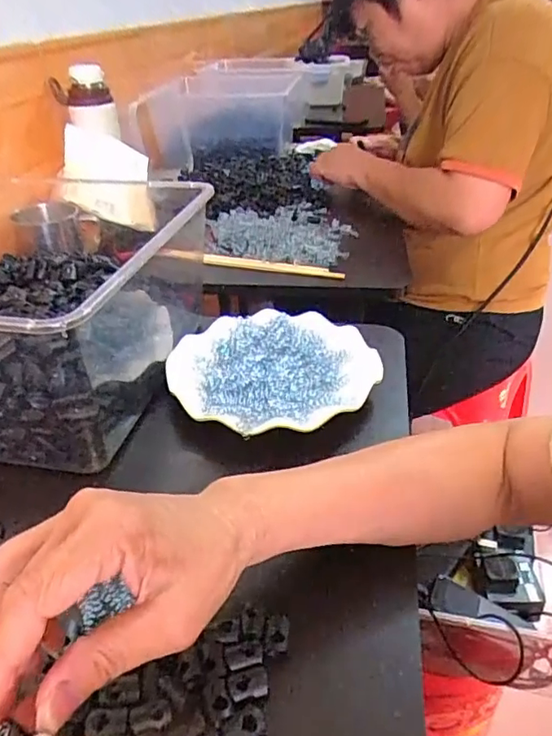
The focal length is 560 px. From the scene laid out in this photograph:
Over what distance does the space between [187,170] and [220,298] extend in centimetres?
55.3

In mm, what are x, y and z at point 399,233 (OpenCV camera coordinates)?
(191, -208, 867)

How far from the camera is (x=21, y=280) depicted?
56.7 cm

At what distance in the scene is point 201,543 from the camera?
0.252m

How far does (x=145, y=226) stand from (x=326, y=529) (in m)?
0.625

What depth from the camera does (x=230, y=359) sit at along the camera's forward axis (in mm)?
509

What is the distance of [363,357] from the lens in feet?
1.679

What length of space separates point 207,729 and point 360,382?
0.284 metres

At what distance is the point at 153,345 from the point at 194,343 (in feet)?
0.129

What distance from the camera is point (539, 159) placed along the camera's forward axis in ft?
2.668

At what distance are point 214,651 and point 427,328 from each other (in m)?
0.706

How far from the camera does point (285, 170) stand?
106.3 cm

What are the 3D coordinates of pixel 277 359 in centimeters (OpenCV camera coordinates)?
(0.1, -0.8, 50.4)

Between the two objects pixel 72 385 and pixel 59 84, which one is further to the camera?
pixel 59 84

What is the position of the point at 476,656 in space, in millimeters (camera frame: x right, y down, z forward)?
(233, 335, 649)

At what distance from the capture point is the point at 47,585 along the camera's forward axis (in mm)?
205

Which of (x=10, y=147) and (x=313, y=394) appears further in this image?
(x=10, y=147)

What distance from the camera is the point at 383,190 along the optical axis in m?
0.867

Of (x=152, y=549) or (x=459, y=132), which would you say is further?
(x=459, y=132)

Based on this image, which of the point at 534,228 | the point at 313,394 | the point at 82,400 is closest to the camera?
the point at 82,400

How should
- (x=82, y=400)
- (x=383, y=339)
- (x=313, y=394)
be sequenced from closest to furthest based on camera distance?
1. (x=82, y=400)
2. (x=313, y=394)
3. (x=383, y=339)

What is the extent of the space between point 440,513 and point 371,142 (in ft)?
2.729

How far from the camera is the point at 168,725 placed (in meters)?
0.271
